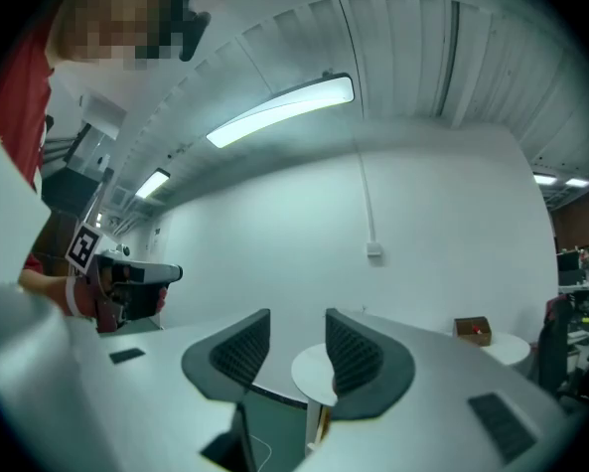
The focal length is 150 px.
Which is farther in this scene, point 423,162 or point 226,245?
point 226,245

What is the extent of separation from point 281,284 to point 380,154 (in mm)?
1396

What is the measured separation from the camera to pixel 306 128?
1408 mm

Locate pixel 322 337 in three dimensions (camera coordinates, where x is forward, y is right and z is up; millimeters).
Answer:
(959, 202, -736)

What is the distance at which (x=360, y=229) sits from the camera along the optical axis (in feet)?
3.430

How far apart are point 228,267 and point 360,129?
6.315 ft

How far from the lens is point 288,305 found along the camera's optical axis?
1.116 m

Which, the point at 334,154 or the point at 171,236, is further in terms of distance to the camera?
the point at 171,236

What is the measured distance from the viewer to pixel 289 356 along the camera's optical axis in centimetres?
100.7

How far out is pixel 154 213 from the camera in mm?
2897

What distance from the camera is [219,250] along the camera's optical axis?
5.111 feet

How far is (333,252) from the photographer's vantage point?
42.65 inches

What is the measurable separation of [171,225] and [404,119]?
12.041ft

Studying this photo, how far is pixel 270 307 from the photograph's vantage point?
116.8 cm

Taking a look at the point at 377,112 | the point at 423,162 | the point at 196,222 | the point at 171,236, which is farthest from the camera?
the point at 171,236

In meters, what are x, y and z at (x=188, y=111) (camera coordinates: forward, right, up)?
(1.063, -1.077, 1.263)

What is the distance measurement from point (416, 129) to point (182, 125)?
242.8 cm

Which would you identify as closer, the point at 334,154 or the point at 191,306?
the point at 334,154

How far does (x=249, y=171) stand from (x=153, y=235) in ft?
9.417

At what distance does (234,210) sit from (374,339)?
5.693 ft

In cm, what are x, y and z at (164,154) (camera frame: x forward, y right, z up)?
(156.4, -184.2, 115.6)

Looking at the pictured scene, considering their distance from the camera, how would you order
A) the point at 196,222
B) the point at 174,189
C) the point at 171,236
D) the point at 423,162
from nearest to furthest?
the point at 423,162 → the point at 196,222 → the point at 171,236 → the point at 174,189

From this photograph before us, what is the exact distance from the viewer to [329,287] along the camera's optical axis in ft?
3.392
